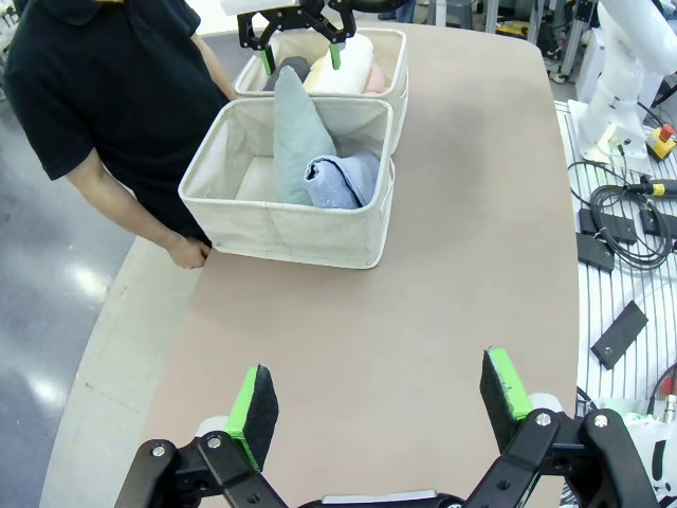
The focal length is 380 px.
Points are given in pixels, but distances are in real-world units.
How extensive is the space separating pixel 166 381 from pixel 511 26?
275.0cm

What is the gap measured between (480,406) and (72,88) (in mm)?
770

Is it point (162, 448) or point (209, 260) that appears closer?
point (162, 448)

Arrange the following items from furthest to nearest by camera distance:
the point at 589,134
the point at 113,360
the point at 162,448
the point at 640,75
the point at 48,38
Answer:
1. the point at 113,360
2. the point at 589,134
3. the point at 640,75
4. the point at 48,38
5. the point at 162,448

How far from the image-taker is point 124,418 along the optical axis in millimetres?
1325

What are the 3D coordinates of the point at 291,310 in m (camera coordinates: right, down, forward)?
(-0.067, 0.075, 0.554)

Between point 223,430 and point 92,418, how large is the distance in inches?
68.57

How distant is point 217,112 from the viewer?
741 mm

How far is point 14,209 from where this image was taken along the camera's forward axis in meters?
2.133

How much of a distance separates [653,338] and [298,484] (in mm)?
719

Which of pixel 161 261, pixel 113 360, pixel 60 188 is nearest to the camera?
pixel 113 360

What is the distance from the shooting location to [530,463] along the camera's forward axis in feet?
0.227

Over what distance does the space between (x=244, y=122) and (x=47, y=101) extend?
0.355 m

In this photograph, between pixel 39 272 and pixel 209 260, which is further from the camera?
pixel 39 272

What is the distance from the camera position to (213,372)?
20.47 inches

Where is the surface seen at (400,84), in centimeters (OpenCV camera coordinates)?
(10.7, -29.7, 60.0)

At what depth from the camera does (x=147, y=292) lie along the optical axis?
1611mm

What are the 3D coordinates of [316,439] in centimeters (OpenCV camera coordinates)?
(-2.7, 23.5, 46.1)

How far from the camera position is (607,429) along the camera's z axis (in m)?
0.072

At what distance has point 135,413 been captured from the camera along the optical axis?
1334mm

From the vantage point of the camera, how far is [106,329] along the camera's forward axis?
1.540 metres

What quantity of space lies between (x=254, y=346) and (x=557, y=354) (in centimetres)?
43.7

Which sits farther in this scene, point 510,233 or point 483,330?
point 510,233
